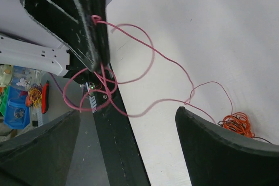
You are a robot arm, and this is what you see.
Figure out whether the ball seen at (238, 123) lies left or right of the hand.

right

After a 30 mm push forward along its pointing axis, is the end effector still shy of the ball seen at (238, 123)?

yes

